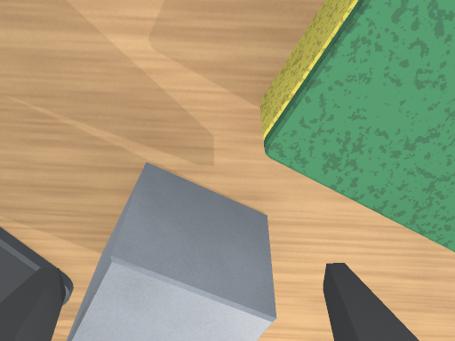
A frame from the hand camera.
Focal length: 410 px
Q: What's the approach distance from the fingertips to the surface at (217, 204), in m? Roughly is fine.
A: ~0.03 metres
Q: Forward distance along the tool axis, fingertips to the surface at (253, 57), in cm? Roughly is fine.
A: ~4 centimetres
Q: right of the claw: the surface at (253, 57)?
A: yes
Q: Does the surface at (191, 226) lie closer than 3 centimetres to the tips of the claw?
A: yes
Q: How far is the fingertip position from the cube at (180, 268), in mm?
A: ~12 millimetres
